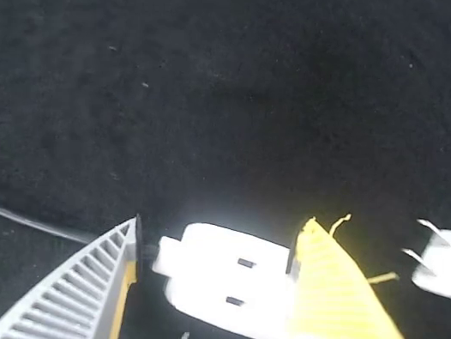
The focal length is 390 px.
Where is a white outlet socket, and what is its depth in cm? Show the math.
Position in the image: (232, 281)
Edges: (157, 257), (283, 297)
Apparent size = √((283 - 157)² + (297 - 257)²) = 132 px
Actual size ≈ 4.3 cm
Depth = focal length · actual size / apparent size = 390 · 4.3 / 132 = 12.7 cm
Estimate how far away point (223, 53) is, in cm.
15.7
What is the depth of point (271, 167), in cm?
15.7
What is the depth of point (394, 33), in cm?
16.4
